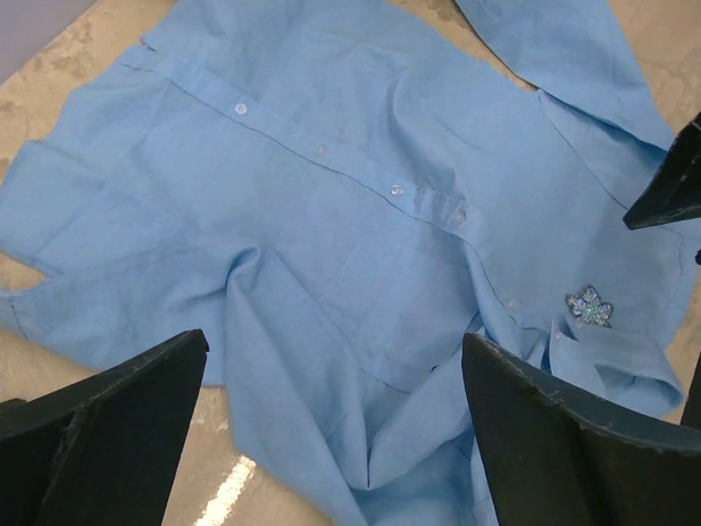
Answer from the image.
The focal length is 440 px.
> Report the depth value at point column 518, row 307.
36.3 cm
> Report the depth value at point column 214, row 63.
44.1 cm
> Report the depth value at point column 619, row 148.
44.9 cm
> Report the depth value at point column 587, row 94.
47.0 cm
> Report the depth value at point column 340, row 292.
37.9 cm
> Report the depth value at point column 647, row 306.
39.4 cm
